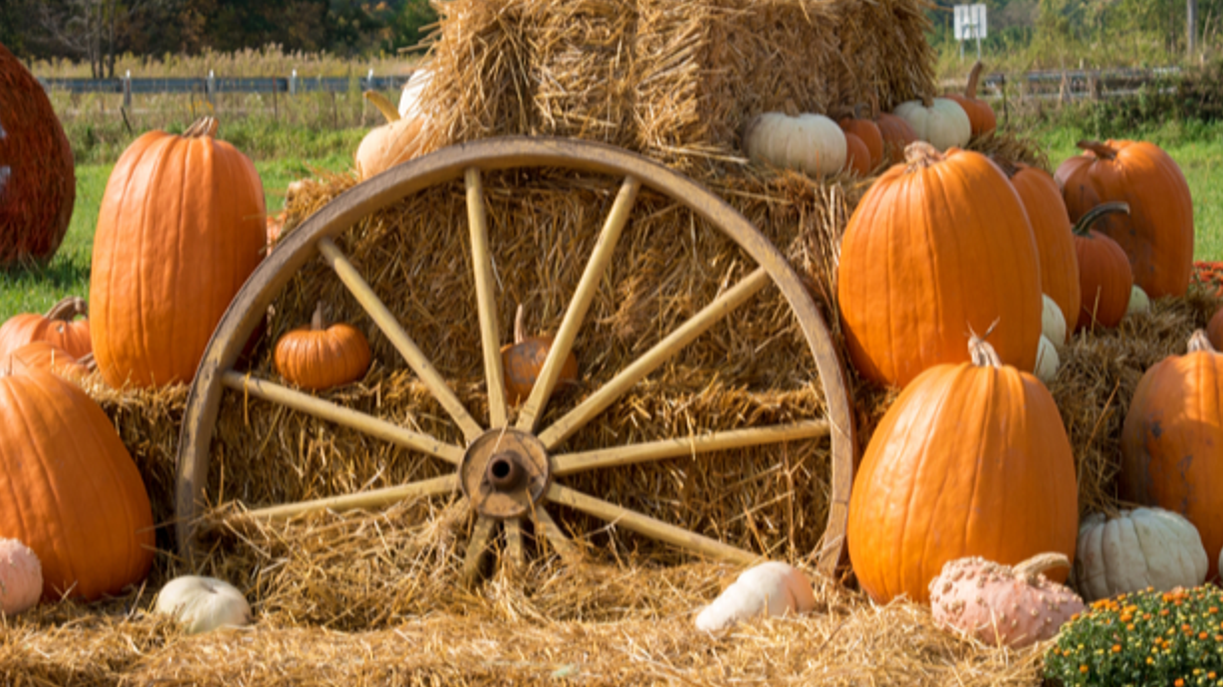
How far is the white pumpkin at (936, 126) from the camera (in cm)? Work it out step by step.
Opposite edges: (895, 114), (967, 114)
Actual size ≈ 21.6 cm
Size in the image = 967 - 895 = 72 px
Focal length ≈ 1710 px
Depth = focal length × actual size / size in the image = 1710 × 21.6 / 72 = 513.0 cm
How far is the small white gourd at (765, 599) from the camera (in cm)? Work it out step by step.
Opposite edges: (694, 619), (812, 589)
Actual size ≈ 27.0 cm
Size in the image = √((812 - 694)² + (619 - 589)²) = 122 px
Depth = focal length × actual size / size in the image = 1710 × 27.0 / 122 = 378.4 cm
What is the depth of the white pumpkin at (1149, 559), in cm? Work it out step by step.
Opposite edges: (1074, 569), (1205, 551)
Actual size ≈ 29.5 cm
Size in the image = √((1205 - 1074)² + (569 - 551)²) = 132 px
Depth = focal length × actual size / size in the image = 1710 × 29.5 / 132 = 382.2 cm
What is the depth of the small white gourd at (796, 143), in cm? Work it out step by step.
Opposite edges: (743, 140), (848, 147)
Actual size ≈ 26.8 cm
Size in the image = √((848 - 743)² + (147 - 140)²) = 105 px
Depth = focal length × actual size / size in the image = 1710 × 26.8 / 105 = 436.5 cm
